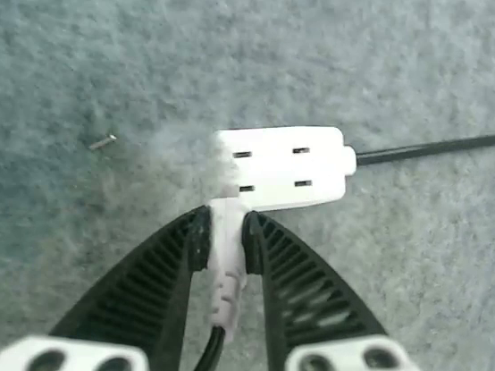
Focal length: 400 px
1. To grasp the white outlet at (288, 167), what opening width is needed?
About 3.1 centimeters.
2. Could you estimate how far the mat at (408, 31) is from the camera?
About 17.3 centimeters.
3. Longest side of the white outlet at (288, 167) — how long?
About 4.9 centimeters.
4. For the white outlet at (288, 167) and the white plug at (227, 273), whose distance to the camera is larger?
The white outlet.
